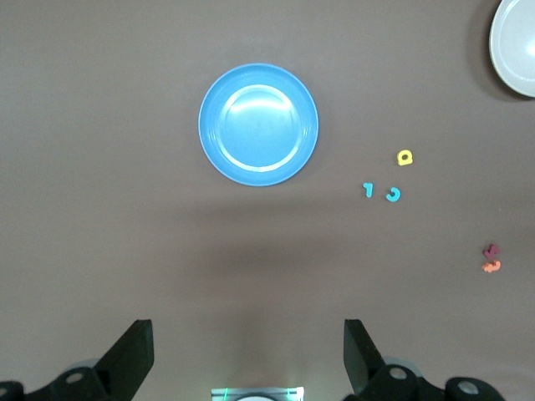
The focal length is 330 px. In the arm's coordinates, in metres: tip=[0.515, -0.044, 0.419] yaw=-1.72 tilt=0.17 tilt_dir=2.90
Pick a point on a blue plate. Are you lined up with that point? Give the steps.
Blue plate: at (259, 113)
Where the gripper would land: (267, 179)
Gap right in the image: about -0.012 m
Gap up in the image: about 0.111 m
Image right, in the arm's axes = (cos(yaw), sin(yaw)) = (cos(-1.72), sin(-1.72)) = (-0.149, -0.989)
Image up, in the arm's axes = (-sin(yaw), cos(yaw)) = (0.989, -0.149)
Move = gap right * image right + gap up * image up = -0.012 * (-0.149, -0.989) + 0.111 * (0.989, -0.149) = (0.112, -0.005) m
Goal = tip + move = (0.515, -0.044) + (0.112, -0.005) = (0.627, -0.049) m
Length of the move = sqrt(0.112^2 + (-0.005)^2) = 0.112 m
Lined up (within 0.02 m)? 0.112 >= 0.02, so no
